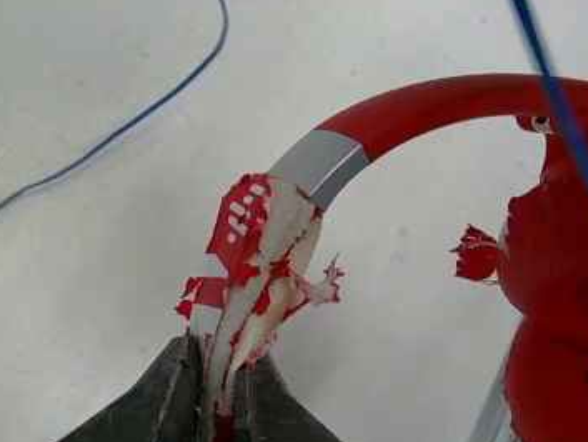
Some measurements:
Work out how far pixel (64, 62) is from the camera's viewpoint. Measured from the camera, pixel (64, 62) is 31.5 cm away.
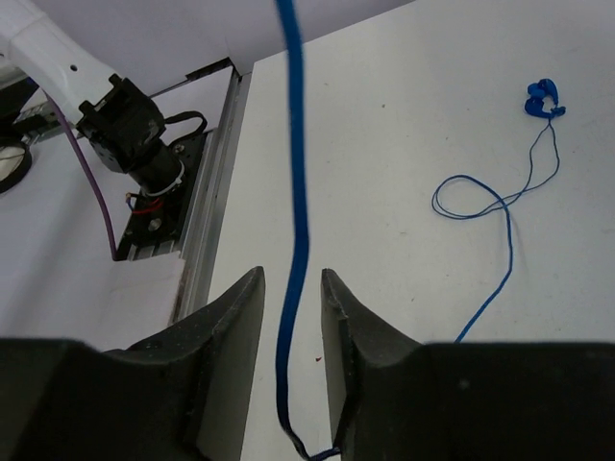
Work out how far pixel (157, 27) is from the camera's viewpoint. Measured from the camera, pixel (157, 27) is 66.4 cm away.
